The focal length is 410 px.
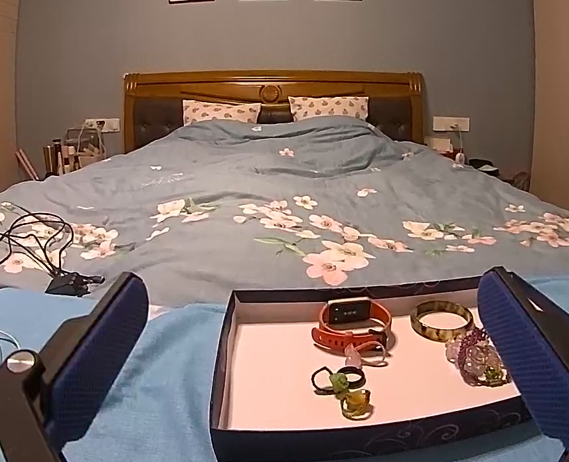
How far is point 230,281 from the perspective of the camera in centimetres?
59.5

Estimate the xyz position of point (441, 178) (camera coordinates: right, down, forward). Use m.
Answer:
(0.567, -0.179, 1.392)

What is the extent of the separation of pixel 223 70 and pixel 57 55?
47.46 inches

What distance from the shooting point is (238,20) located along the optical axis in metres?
2.202

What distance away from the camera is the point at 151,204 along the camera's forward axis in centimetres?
101.5

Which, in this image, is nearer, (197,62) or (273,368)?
(273,368)

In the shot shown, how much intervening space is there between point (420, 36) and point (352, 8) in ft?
1.521

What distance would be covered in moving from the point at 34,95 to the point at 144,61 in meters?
0.904

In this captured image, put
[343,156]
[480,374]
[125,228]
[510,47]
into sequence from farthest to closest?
[510,47]
[343,156]
[125,228]
[480,374]

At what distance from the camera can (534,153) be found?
7.849 feet

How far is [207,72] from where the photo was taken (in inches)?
89.10

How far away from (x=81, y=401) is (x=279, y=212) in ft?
2.741

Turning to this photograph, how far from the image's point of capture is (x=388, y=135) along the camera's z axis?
225.7cm

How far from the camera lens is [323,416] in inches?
10.57

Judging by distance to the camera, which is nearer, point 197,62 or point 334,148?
point 334,148

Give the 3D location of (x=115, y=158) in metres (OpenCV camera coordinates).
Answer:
(-0.744, -0.293, 1.663)

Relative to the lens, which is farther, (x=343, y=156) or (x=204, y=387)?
(x=343, y=156)

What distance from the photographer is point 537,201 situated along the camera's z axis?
1084mm

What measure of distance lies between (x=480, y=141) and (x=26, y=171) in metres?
3.107

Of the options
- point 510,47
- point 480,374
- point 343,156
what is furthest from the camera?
point 510,47

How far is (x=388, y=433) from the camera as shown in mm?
221

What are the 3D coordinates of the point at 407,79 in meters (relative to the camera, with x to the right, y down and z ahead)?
(0.734, -0.888, 2.243)

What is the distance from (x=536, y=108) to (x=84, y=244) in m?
2.715
